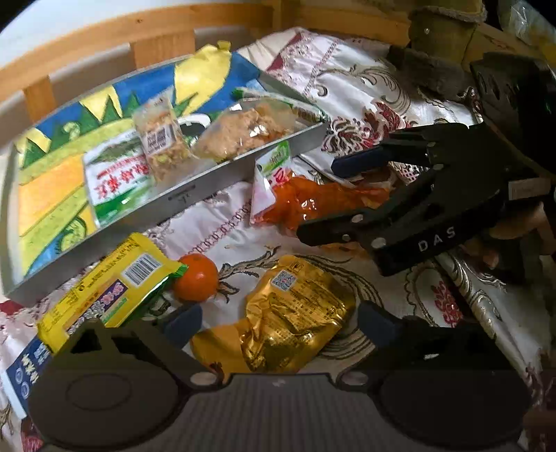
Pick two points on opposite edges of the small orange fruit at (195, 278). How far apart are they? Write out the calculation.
True size ≈ 2.6 cm
Opposite edges: (181, 275), (219, 285)
Size in the image = √((219 − 181)² + (285 − 275)²) = 39 px
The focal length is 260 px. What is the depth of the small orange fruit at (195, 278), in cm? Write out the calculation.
Distance = focal length × true size / size in the image = 260 × 2.6 / 39 = 17.3 cm
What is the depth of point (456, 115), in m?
0.289
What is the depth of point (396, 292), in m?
0.145
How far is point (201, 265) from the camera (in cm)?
16.6
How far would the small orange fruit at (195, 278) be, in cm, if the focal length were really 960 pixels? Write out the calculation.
Distance = focal length × true size / size in the image = 960 × 2.6 / 39 = 64.0 cm
